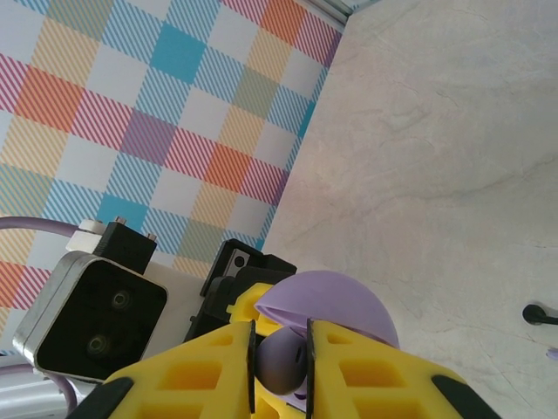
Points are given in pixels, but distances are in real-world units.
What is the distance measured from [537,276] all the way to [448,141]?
187mm

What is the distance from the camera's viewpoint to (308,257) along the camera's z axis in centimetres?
60.0

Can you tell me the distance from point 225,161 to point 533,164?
1.836ft

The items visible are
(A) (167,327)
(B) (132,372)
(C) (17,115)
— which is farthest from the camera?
(C) (17,115)

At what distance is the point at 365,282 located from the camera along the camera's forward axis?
0.465 meters

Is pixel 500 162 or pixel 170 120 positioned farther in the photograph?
pixel 170 120

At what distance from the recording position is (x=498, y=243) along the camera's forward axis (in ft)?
1.084

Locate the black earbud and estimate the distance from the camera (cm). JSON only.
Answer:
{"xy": [540, 315], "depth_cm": 27.9}

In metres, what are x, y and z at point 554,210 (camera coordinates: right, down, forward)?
(0.246, 0.000, 0.298)

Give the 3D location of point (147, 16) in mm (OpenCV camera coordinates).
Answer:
(-239, -365, 638)

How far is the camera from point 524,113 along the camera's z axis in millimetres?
346

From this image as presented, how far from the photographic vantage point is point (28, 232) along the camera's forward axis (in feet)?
2.029

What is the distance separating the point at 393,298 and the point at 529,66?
0.959 feet

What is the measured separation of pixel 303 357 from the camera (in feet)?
0.284

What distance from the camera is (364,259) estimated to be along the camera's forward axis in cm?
48.1

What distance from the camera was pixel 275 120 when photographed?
0.782m

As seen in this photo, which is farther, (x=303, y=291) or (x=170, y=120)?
(x=170, y=120)

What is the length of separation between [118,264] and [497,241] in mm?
342
